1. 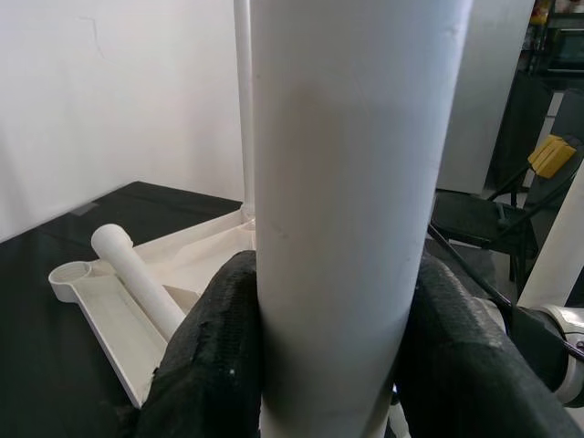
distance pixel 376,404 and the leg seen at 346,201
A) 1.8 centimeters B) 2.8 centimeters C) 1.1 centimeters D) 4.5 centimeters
D
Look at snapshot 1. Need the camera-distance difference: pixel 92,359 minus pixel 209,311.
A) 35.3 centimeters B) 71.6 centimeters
A
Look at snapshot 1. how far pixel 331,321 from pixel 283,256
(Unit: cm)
1.4 centimeters
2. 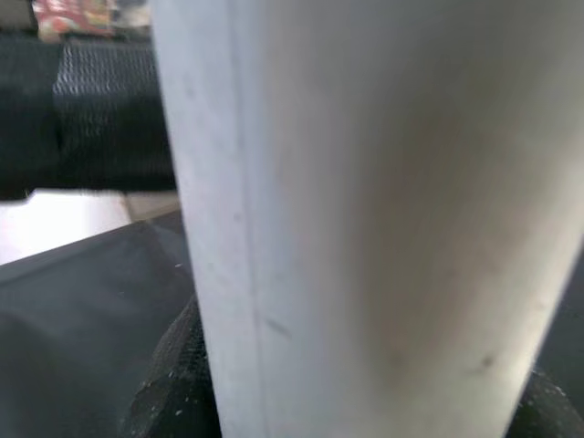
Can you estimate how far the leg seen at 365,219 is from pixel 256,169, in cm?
1.4 centimeters
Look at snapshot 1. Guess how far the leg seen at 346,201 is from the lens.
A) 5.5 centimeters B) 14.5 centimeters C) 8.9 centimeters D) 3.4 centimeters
A
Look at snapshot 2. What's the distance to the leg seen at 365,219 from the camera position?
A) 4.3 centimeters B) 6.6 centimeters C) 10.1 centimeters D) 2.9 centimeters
A
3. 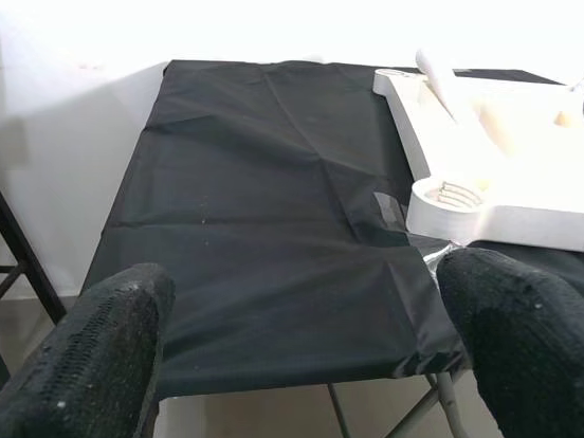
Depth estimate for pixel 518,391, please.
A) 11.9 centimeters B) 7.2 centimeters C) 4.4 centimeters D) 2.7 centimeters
B
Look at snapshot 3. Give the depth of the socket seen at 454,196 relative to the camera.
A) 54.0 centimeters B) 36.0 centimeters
B
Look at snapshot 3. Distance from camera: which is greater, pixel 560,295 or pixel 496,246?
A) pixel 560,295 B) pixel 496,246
B
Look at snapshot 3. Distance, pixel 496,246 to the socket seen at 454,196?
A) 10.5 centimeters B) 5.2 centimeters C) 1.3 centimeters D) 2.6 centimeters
B
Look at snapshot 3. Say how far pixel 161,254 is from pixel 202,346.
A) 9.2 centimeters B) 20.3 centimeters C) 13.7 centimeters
A
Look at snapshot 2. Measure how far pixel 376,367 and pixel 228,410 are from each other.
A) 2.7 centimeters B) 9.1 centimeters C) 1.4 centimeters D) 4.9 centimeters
A
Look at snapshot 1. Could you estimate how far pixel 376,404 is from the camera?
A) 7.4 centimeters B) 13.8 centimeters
A
